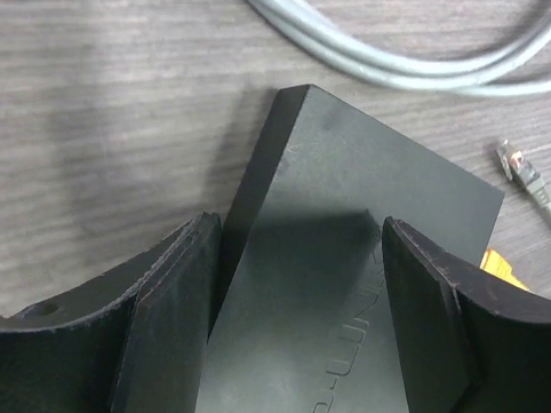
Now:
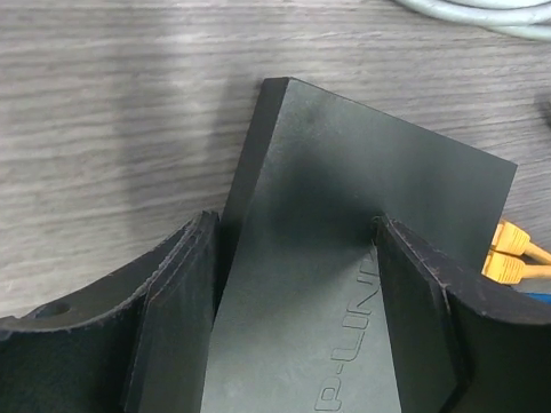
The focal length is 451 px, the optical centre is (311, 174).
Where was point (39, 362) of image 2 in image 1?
on the gripper
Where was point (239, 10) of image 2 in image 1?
[203, 99]
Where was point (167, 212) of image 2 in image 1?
hidden
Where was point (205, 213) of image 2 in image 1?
on the gripper
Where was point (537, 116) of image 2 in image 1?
[487, 165]
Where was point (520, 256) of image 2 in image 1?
hidden
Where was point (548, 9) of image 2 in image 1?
[490, 72]
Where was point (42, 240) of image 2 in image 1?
hidden
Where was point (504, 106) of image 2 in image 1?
[457, 160]
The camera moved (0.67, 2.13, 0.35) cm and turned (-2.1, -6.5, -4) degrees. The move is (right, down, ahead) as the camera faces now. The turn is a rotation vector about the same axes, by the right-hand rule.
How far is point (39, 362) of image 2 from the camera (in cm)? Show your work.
Match in image 1: it moves with the camera, so can't triangulate
Estimated depth: about 4.8 cm
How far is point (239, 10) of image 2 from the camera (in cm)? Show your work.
Match in image 1: (203, 99)
Lens distortion: small
With the camera's turn undone = (203, 99) rotated by (2.1, 6.5, 4) degrees = (261, 78)
Disparity in y = 78 - 10 = 68 px
Pixels from centre = 78 - 174 = -96 px
Depth = (focal length * move down - pixels from centre * move ahead) / disparity = (451 * 2.13 - (-96) * 0.35) / 68 = (960.63 - (-33.6)) / 68 = 994.23 / 68 = 14.6 cm
